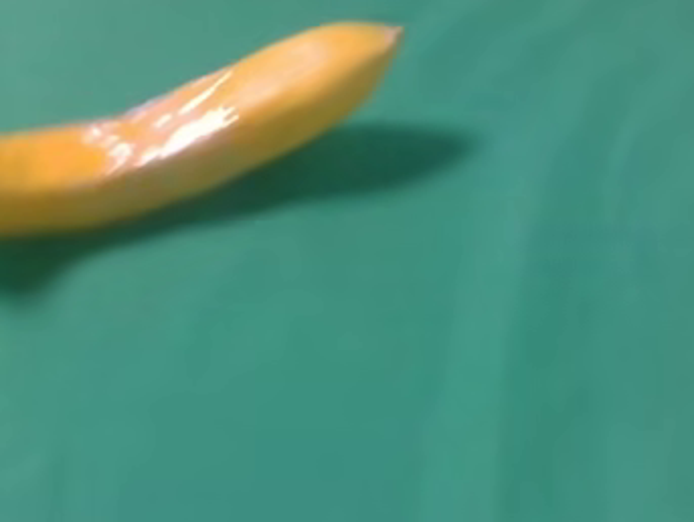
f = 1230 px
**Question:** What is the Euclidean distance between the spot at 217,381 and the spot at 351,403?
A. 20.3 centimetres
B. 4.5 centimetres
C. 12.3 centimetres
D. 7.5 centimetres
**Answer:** B.

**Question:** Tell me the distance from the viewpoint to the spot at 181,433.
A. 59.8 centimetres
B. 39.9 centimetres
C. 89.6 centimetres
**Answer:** B.

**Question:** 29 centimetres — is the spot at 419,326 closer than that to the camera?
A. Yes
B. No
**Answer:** B.

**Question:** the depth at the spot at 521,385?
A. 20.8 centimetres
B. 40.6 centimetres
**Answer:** B.

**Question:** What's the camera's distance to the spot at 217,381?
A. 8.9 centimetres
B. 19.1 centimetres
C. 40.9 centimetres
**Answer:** C.

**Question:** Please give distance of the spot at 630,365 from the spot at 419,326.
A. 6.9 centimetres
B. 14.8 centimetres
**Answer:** A.

